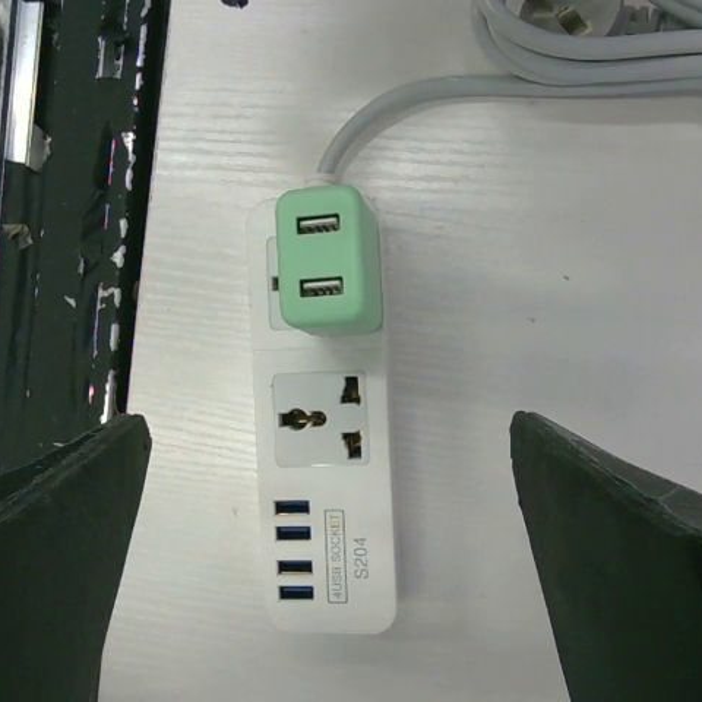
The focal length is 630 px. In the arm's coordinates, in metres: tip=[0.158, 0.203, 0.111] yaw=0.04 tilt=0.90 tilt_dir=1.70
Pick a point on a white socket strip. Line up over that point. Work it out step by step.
White socket strip: pixel (329, 499)
Going straight down, the gripper lands at: (353, 401)
Offset right in the image ≈ -0.009 m
Offset up in the image ≈ -0.035 m
Image right, in the arm's axes = (cos(yaw), sin(yaw)) = (cos(0.04), sin(0.04)) = (0.999, 0.040)
Image up, in the arm's axes = (-sin(yaw), cos(yaw)) = (-0.040, 0.999)
Move = offset right × image right + offset up × image up = -0.009 × (0.999, 0.040) + (-0.035) × (-0.040, 0.999) = (-0.008, -0.035) m
Goal = tip + move = (0.158, 0.203) + (-0.008, -0.035) = (0.150, 0.168) m
Length of the move = √((-0.008)² + (-0.035)²) = 0.036 m
Lined up before moving (within 0.02 m)? 0.036 ≥ 0.02, so no
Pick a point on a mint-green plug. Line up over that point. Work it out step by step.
Mint-green plug: pixel (329, 262)
Going straight down, the gripper lands at: (353, 401)
Offset right in the image ≈ -0.002 m
Offset up in the image ≈ 0.043 m
Image right, in the arm's axes = (cos(yaw), sin(yaw)) = (cos(0.04), sin(0.04)) = (0.999, 0.040)
Image up, in the arm's axes = (-sin(yaw), cos(yaw)) = (-0.040, 0.999)
Move = offset right × image right + offset up × image up = -0.002 × (0.999, 0.040) + 0.043 × (-0.040, 0.999) = (-0.004, 0.043) m
Goal = tip + move = (0.158, 0.203) + (-0.004, 0.043) = (0.154, 0.246) m
Length of the move = √((-0.004)² + 0.043²) = 0.043 m
Lined up before moving (within 0.02 m)? 0.043 ≥ 0.02, so no
